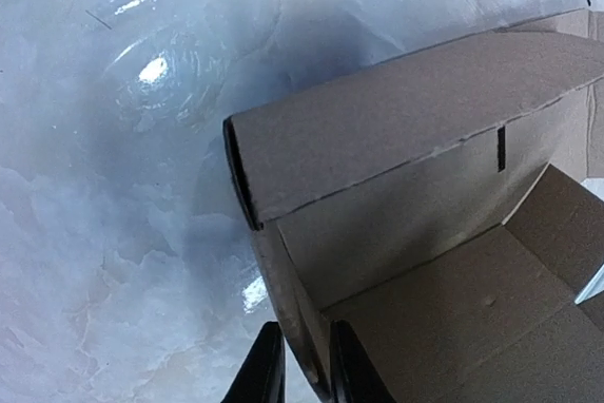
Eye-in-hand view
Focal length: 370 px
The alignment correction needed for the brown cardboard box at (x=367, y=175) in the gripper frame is 1.2 centimetres to the right and 4.9 centimetres up.
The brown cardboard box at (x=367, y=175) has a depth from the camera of 7.7 centimetres.
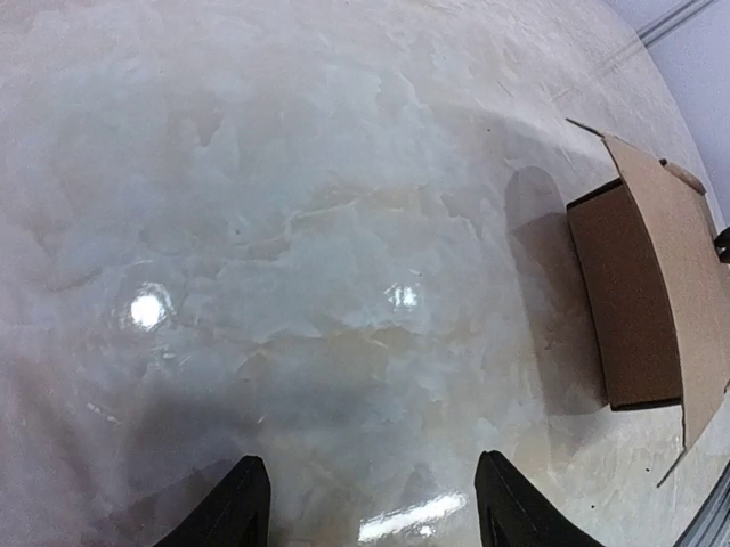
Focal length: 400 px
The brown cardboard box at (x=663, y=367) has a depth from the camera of 13.9 centimetres.
